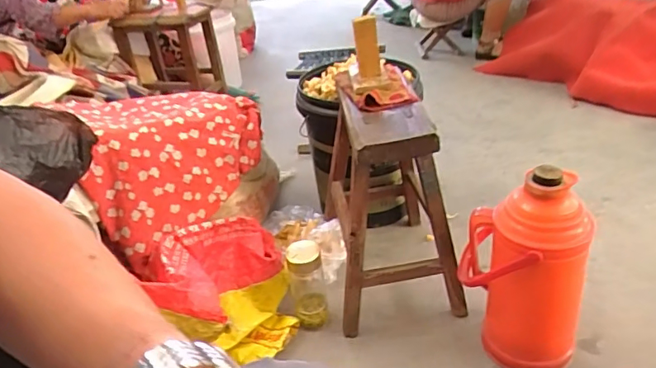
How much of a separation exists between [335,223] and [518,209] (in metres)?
0.503

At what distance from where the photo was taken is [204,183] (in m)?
1.159

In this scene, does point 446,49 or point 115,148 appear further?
point 446,49

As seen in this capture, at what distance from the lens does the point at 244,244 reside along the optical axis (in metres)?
1.097

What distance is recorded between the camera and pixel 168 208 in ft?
3.670

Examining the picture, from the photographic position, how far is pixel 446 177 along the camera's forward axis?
1.451 metres

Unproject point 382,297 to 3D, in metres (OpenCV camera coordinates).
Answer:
(0.117, 0.243, 1.084)

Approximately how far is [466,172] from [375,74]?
621 mm

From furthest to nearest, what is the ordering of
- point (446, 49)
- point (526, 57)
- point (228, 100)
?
point (446, 49) > point (526, 57) > point (228, 100)

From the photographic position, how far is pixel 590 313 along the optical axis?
3.350 feet

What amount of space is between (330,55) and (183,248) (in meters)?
0.949

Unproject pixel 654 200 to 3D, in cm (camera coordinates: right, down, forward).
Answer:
(86.4, 4.3, 134.0)

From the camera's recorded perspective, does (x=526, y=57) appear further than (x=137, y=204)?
Yes

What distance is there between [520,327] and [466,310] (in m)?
0.155

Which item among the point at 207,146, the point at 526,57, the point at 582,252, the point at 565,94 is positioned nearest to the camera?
the point at 582,252

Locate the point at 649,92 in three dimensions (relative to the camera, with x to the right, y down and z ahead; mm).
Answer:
(1158, -331, 1823)

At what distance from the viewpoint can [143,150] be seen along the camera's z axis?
110.1 cm

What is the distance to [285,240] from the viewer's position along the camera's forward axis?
125.9 cm

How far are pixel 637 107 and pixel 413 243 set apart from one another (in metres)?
1.160

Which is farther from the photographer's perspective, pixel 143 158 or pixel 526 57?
pixel 526 57

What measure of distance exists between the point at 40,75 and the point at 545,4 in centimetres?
203.8

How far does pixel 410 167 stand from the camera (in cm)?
120.8

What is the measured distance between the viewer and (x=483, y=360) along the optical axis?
949 mm
